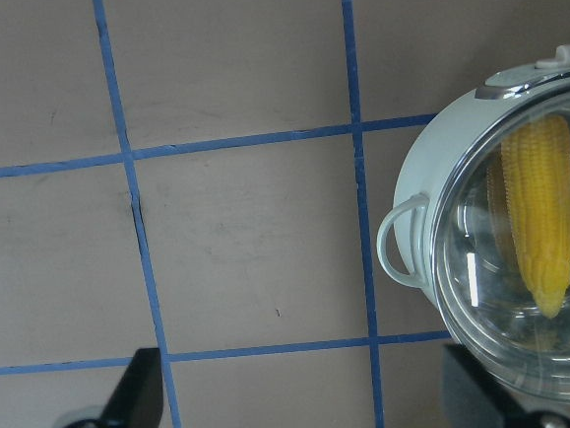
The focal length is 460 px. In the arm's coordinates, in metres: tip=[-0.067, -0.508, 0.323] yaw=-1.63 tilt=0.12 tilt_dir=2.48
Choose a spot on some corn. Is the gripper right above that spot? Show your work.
Corn: pixel (538, 151)
Going straight down, the gripper lands at: (294, 185)
Gap right in the image ≈ 0.195 m
Gap up in the image ≈ 0.047 m
Image right, in the arm's axes = (cos(yaw), sin(yaw)) = (cos(-1.63), sin(-1.63)) = (-0.059, -0.998)
Image up, in the arm's axes = (-sin(yaw), cos(yaw)) = (0.998, -0.059)
Move = gap right · image right + gap up · image up = 0.195 · (-0.059, -0.998) + 0.047 · (0.998, -0.059) = (0.035, -0.197) m
Target = tip + move = (-0.067, -0.508) + (0.035, -0.197) = (-0.032, -0.705) m
Length of the move = √(0.035² + (-0.197)²) = 0.200 m
Lined up (within 0.02 m)? 0.200 ≥ 0.02, so no
